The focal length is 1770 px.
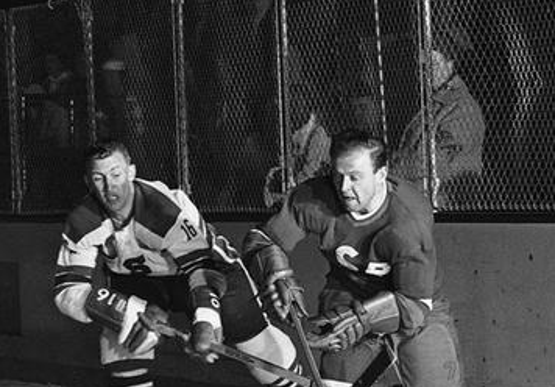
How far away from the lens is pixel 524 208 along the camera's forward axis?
8508 millimetres

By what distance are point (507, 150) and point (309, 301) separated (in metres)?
1.74

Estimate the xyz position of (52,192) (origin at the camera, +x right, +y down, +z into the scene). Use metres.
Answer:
(-1.53, 0.00, 12.16)

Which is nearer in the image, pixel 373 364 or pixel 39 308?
pixel 373 364

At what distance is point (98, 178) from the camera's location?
787 cm

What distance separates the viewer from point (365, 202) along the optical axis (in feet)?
23.6

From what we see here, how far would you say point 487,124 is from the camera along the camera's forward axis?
8715 mm

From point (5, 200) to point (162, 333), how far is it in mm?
5359

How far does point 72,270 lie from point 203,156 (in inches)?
115

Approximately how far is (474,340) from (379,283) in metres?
1.35

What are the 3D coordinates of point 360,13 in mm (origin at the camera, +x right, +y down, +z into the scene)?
(442, -953, 9410)

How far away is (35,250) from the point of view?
40.3ft

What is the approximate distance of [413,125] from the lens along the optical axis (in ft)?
29.7

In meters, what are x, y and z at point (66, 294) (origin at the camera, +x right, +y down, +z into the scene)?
(-0.94, 0.45, 7.92)

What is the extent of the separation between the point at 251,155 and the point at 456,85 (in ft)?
6.36

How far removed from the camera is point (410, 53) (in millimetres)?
9048

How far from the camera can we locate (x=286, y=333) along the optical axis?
899cm

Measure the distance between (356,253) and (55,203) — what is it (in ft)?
16.6

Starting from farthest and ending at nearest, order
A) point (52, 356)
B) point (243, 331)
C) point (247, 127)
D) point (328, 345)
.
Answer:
point (52, 356) > point (247, 127) > point (243, 331) > point (328, 345)

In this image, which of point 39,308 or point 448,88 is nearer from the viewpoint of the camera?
point 448,88

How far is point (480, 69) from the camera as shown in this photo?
28.5 ft

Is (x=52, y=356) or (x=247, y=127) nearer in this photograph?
(x=247, y=127)

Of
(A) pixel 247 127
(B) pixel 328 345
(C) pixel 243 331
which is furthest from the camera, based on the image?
(A) pixel 247 127
